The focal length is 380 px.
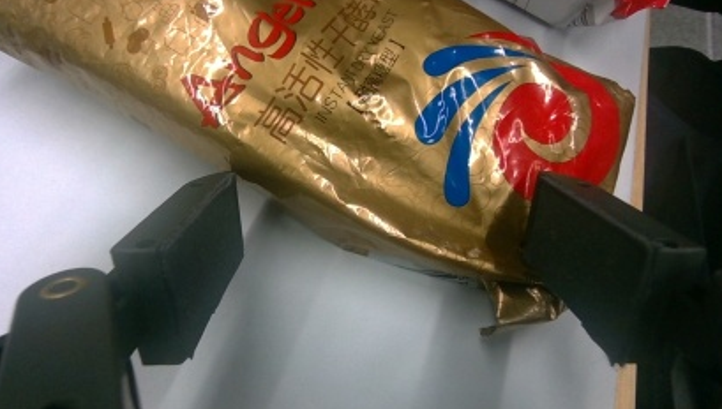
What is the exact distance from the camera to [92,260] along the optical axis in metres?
0.097

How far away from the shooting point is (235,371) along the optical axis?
9.1cm

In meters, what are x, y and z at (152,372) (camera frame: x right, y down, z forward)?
(-0.049, 0.039, 0.088)

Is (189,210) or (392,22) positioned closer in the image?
(189,210)

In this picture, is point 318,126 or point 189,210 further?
point 318,126

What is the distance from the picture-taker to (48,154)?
0.108m

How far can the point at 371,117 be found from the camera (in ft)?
0.298

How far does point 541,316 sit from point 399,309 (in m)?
0.034

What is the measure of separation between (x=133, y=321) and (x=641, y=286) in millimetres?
82

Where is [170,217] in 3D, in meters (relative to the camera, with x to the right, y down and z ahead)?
(-0.033, 0.002, 0.067)

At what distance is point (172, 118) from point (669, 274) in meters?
0.103

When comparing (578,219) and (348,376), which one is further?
(348,376)

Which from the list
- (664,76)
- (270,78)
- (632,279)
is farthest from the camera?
(664,76)

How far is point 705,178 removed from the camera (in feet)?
0.737

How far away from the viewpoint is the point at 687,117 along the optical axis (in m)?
0.317

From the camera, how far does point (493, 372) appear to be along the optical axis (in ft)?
0.322

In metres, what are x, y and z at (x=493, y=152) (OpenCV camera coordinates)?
(0.031, -0.012, 0.091)

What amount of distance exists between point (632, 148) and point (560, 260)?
0.293ft

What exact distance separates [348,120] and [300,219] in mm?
30

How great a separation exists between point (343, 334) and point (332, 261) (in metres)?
0.019

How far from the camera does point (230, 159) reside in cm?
8.4

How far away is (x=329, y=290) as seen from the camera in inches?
4.01

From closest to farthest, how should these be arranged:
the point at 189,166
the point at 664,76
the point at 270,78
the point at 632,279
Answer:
the point at 632,279, the point at 270,78, the point at 189,166, the point at 664,76
